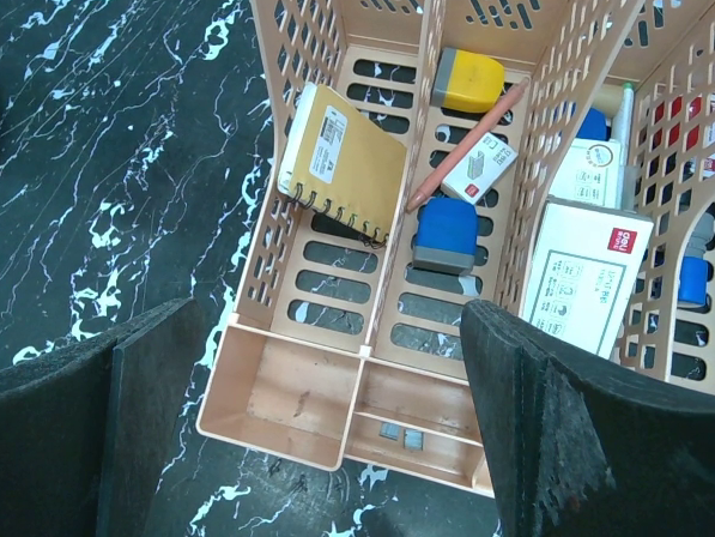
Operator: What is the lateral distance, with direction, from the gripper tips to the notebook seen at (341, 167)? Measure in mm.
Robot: Seen from the wrist camera, the notebook seen at (341, 167) is offset from the fingertips by 4 mm to the right.
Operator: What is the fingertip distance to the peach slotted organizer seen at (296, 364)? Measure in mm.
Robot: The gap between the jaw tips and the peach slotted organizer seen at (296, 364) is about 212 mm.
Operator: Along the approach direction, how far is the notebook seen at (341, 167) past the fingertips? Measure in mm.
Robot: Only counting the approach direction, the notebook seen at (341, 167) is forward of the fingertip plane by 167 mm.
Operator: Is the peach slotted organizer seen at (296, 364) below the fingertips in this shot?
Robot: Yes.
